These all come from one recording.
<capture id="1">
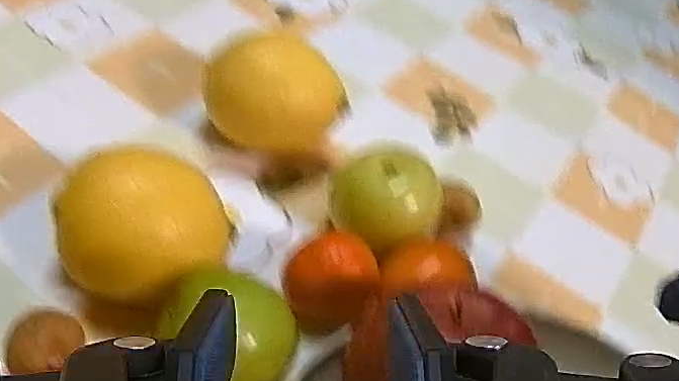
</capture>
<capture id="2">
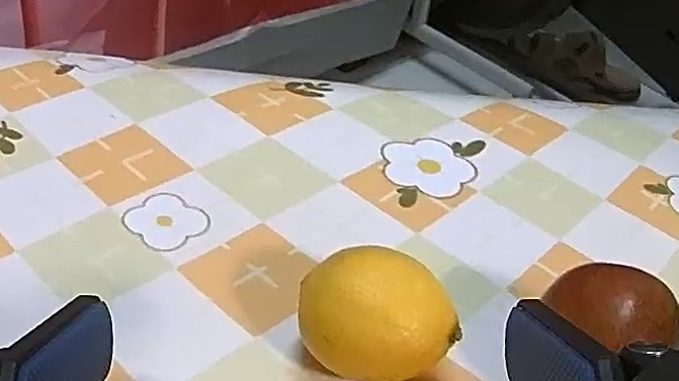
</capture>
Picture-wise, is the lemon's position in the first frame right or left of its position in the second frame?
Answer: left
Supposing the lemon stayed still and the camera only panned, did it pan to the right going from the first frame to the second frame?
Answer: no
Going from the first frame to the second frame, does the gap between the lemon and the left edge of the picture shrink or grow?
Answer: grow
